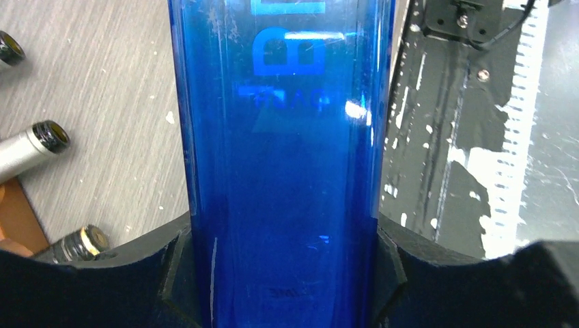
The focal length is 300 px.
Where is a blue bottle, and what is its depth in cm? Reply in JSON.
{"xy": [282, 61], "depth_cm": 7.8}
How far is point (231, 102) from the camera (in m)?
0.080
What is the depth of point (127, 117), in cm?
27.3
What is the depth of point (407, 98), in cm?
27.5
